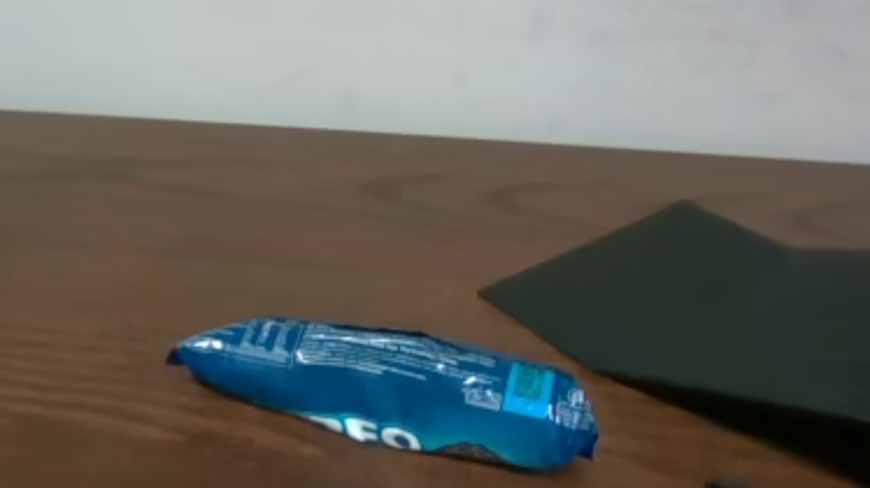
What's the physical length of the dark blue packet at <417, 391> in meters? Round it. Tell me briefly.
=> Roughly 0.18 metres.
